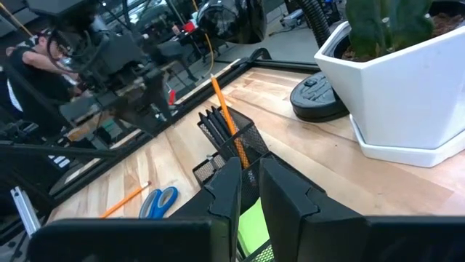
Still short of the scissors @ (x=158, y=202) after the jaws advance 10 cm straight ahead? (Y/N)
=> Y
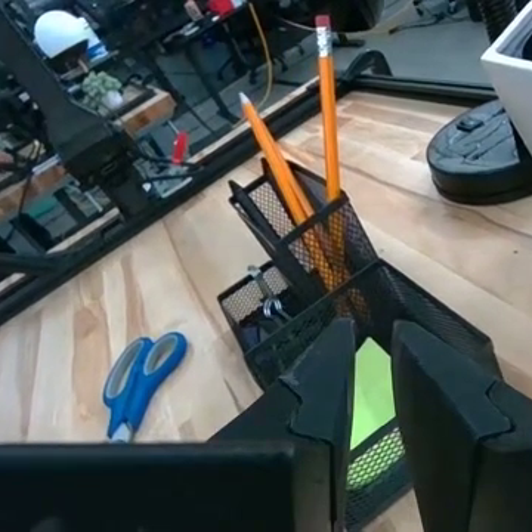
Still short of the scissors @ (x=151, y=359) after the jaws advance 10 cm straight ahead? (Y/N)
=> Y
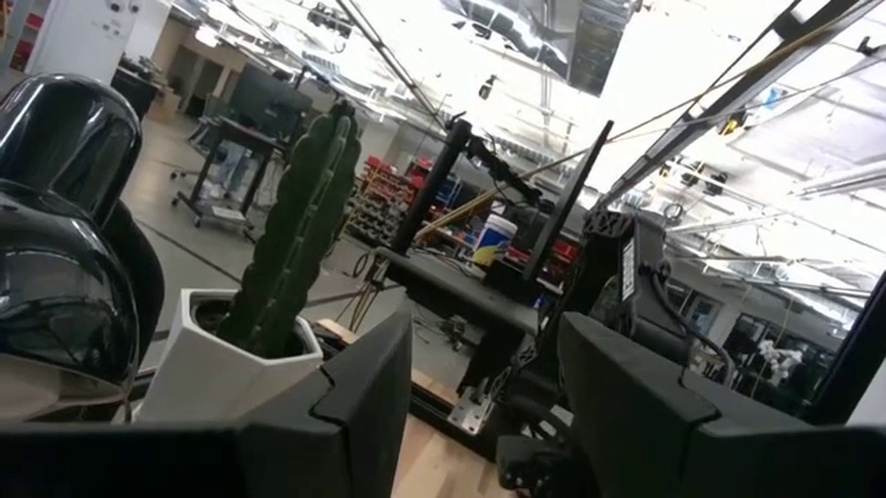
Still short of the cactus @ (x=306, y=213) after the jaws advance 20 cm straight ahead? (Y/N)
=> Y
